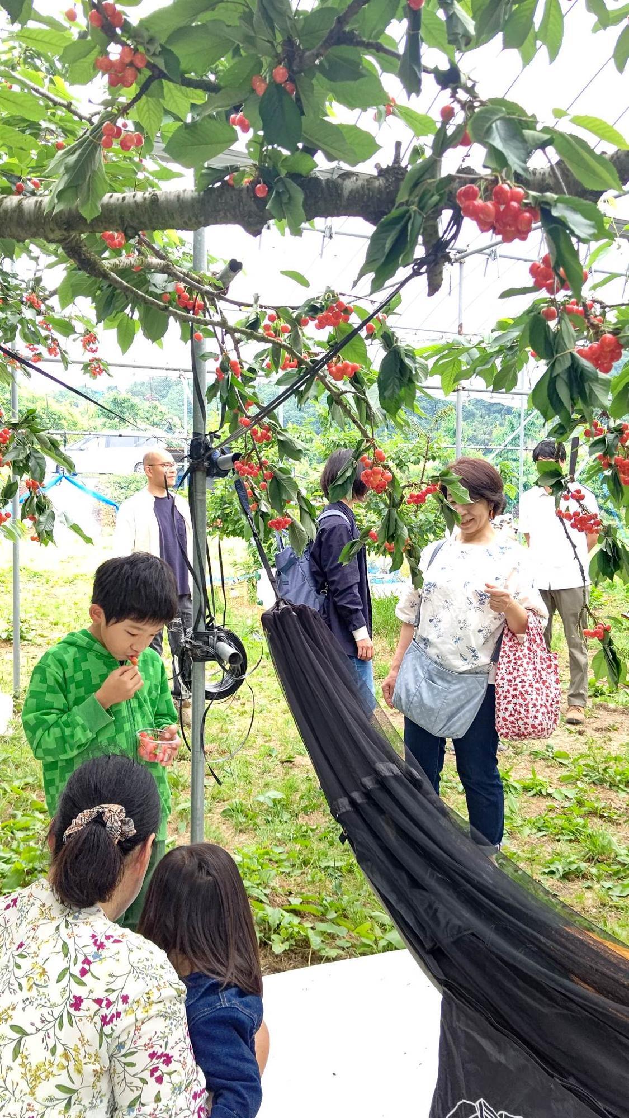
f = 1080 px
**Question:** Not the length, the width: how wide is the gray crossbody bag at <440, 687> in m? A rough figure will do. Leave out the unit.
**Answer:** 0.4

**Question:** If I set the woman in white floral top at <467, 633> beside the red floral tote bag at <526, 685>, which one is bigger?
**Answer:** woman in white floral top

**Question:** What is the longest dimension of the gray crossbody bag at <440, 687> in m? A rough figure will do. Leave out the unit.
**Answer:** 0.8

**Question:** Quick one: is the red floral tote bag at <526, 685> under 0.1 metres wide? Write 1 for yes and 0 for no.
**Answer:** 0

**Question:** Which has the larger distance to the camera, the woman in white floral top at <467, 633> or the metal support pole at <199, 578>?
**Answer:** woman in white floral top

